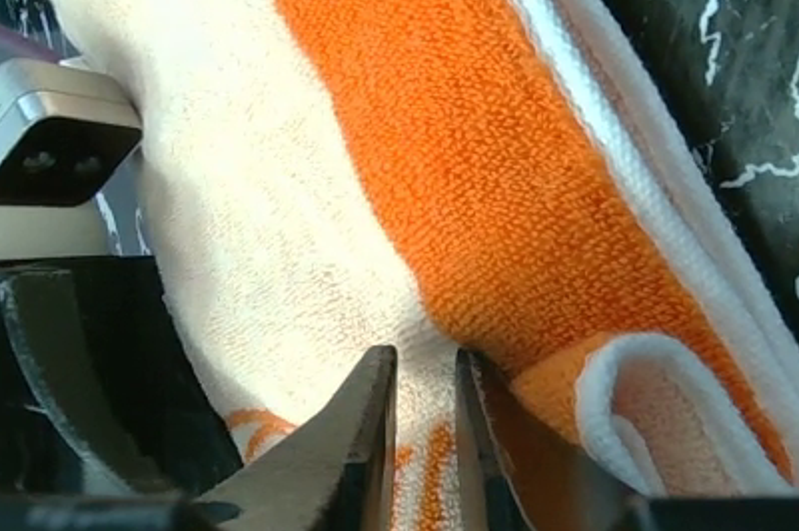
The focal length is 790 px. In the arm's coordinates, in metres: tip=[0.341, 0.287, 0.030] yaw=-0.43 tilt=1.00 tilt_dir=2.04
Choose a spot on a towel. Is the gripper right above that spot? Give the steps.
Towel: pixel (414, 146)
Spot straight below the gripper: (436, 361)
Gap right in the image ≈ -0.008 m
Gap up in the image ≈ 0.041 m
Image right, in the arm's axes = (cos(yaw), sin(yaw)) = (cos(-0.43), sin(-0.43)) = (0.909, -0.417)
Image up, in the arm's axes = (-sin(yaw), cos(yaw)) = (0.417, 0.909)
Move = gap right × image right + gap up × image up = -0.008 × (0.909, -0.417) + 0.041 × (0.417, 0.909) = (0.010, 0.041) m
Target = tip + move = (0.341, 0.287) + (0.010, 0.041) = (0.351, 0.328) m
Distance to move = √(0.010² + 0.041²) = 0.042 m
Lined up (within 0.02 m)? 0.042 ≥ 0.02, so no
